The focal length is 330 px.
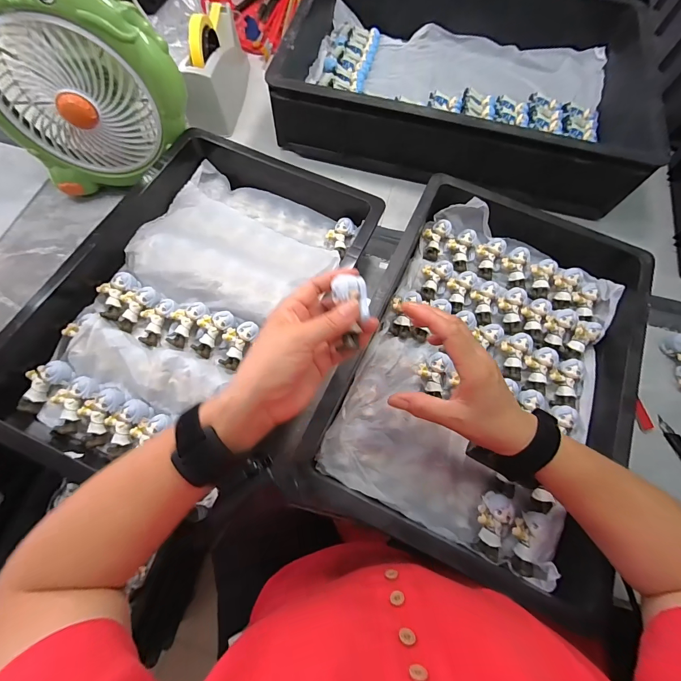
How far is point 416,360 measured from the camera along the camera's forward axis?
43.2cm

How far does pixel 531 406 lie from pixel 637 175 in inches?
14.75

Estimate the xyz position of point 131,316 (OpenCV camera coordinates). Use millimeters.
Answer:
(-261, -31, 416)

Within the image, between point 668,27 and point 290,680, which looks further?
point 668,27

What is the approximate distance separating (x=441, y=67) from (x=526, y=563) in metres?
0.821

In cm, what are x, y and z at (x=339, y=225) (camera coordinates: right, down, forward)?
(-0.2, -16.5, 47.5)

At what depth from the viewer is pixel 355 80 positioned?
617 millimetres

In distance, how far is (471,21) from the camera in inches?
25.09

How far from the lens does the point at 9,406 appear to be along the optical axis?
384 mm

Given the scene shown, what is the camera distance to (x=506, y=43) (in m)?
0.659

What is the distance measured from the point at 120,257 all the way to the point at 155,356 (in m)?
0.154

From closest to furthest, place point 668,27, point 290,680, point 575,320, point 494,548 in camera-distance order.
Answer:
point 290,680
point 494,548
point 575,320
point 668,27

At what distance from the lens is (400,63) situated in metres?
0.650

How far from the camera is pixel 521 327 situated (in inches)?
17.73

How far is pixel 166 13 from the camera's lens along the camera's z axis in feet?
2.109

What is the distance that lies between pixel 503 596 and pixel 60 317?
0.545 m

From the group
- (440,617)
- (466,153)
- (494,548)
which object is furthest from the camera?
(466,153)

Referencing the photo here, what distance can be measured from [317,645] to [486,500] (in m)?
0.225

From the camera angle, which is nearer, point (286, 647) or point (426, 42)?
point (286, 647)

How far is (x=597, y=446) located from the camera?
0.361 metres

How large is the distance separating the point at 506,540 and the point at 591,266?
0.387 metres

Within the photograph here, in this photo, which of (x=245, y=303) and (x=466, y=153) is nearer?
(x=245, y=303)

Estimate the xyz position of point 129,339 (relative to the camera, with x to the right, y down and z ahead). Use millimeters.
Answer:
(-254, -1, 401)
